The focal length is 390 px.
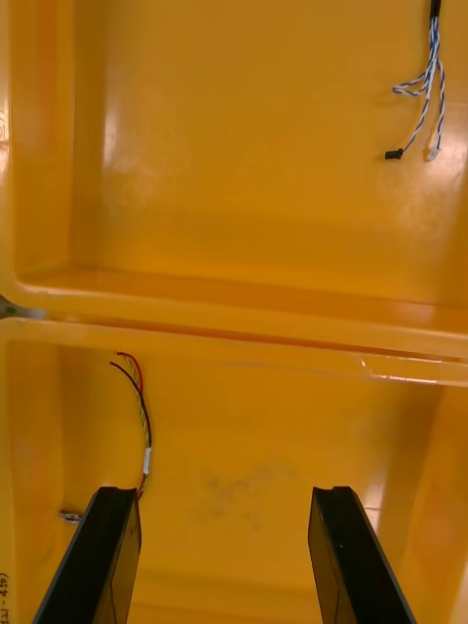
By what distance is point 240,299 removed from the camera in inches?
9.61

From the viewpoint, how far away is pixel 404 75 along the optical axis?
0.247m

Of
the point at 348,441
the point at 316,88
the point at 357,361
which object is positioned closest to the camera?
the point at 357,361

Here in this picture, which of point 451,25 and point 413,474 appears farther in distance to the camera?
point 413,474

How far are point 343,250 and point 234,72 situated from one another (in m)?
0.141

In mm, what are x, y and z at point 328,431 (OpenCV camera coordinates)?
(82, 96, 308)

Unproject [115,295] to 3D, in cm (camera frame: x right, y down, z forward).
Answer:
(-6.5, -0.9, 22.8)

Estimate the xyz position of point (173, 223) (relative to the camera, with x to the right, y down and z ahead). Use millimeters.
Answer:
(-38, -63, 278)

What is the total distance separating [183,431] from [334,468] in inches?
5.02

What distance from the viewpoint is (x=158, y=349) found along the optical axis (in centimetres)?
23.2

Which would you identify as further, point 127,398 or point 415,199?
point 127,398

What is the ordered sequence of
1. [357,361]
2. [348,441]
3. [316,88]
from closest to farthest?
[357,361] < [316,88] < [348,441]

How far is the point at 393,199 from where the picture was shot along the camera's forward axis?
10.42 inches

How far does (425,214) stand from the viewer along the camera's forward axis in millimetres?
266

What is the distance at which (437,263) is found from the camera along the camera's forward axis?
0.897ft

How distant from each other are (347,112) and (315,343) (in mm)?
156

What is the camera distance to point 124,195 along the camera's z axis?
27.6 cm

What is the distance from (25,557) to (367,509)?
0.274m

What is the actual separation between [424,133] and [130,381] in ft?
0.912

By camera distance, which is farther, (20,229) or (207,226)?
(207,226)

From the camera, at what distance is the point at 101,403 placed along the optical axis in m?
0.315

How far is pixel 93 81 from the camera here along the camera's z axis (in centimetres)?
26.0

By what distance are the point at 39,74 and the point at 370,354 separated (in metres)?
0.257
